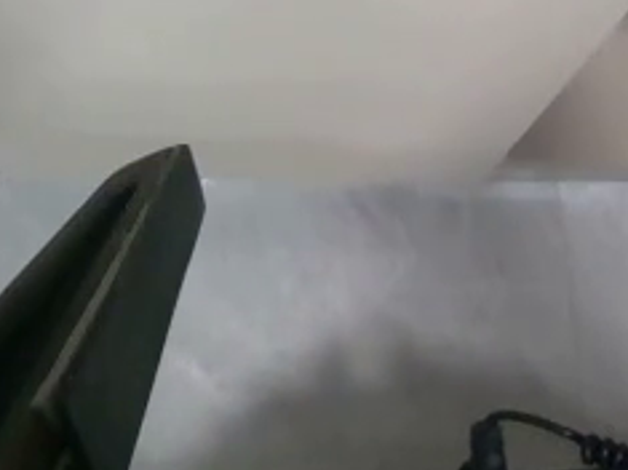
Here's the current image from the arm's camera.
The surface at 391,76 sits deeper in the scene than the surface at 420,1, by 8.8 centimetres.
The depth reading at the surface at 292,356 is 79.4 centimetres.
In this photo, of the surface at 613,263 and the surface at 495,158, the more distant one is the surface at 613,263.
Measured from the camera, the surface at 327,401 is 78.7 centimetres away.
